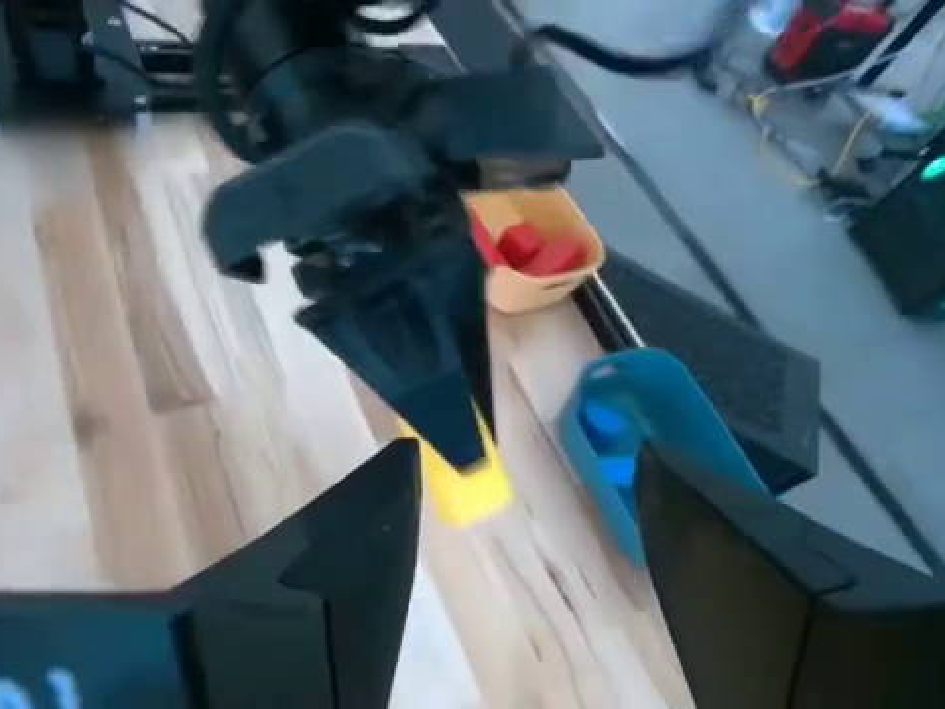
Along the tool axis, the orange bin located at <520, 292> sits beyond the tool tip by forty centimetres.
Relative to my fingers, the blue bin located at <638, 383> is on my right.
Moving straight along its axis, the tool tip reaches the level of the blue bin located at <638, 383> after thirty-seven centimetres.
